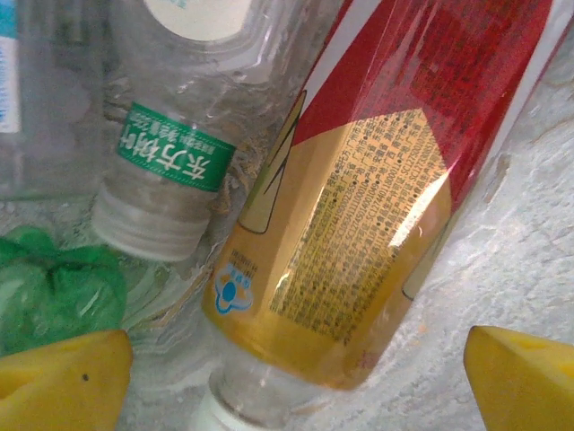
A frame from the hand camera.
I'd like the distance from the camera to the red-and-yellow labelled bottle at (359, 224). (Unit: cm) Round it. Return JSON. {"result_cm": 9}
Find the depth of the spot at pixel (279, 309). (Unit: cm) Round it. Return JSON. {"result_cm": 10}
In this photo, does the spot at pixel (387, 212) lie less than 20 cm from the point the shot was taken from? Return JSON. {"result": true}
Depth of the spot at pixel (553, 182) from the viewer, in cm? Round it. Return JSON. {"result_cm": 16}
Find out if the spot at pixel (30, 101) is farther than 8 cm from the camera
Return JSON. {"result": true}
